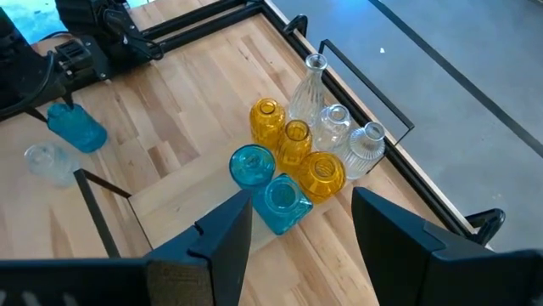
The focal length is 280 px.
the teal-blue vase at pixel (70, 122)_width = 6.7 cm
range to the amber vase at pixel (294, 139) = 40.5 cm
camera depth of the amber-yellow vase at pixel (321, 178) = 39.2 cm
